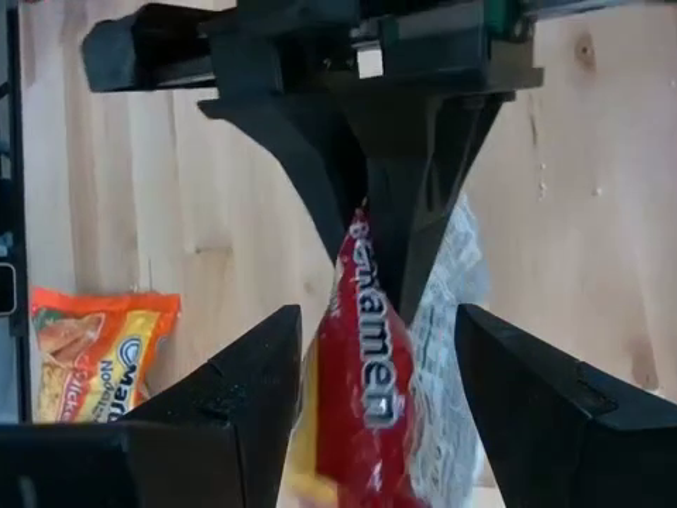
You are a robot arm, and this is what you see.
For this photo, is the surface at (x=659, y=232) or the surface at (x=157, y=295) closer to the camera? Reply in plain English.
It's the surface at (x=659, y=232).
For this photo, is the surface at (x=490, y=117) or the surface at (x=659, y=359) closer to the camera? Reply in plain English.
It's the surface at (x=490, y=117).
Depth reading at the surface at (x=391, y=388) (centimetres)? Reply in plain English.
10.0 cm from the camera.
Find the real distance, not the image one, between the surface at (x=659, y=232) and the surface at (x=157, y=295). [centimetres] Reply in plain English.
It comes to 30.1 cm.
